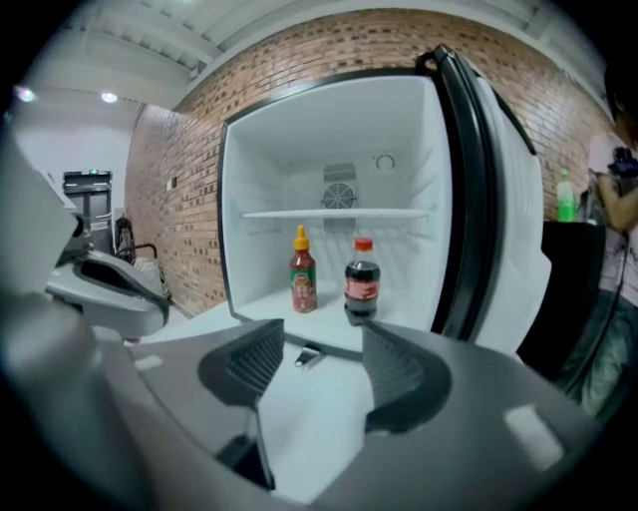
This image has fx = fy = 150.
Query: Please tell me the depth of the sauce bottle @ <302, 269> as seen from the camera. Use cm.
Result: Roughly 28.4 cm
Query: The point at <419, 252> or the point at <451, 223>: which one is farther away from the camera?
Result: The point at <419, 252>
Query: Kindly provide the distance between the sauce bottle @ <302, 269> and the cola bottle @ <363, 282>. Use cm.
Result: Roughly 11.8 cm
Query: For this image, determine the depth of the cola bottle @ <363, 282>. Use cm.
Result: Roughly 22.5 cm
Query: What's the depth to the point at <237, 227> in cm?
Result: Roughly 30.0 cm
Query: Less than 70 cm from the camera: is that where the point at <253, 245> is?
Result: Yes
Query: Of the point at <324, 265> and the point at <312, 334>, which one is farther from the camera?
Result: The point at <324, 265>
